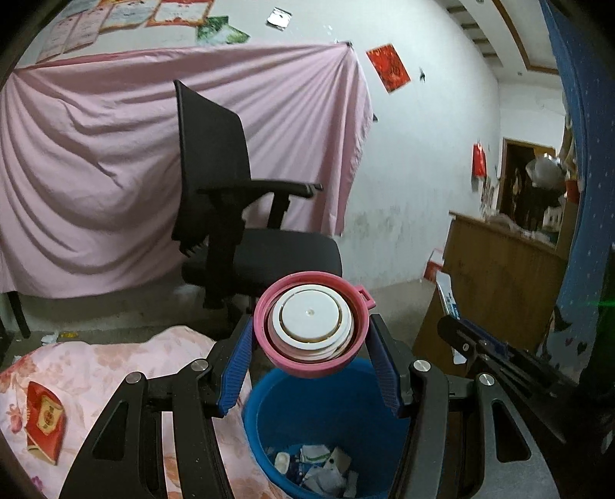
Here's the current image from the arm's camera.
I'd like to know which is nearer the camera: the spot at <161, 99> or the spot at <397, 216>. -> spot at <161, 99>
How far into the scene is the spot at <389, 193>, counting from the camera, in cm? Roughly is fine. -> 148
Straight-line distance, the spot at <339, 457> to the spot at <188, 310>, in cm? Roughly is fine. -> 95
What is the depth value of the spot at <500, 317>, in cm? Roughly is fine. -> 49
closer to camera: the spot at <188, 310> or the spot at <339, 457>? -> spot at <339, 457>
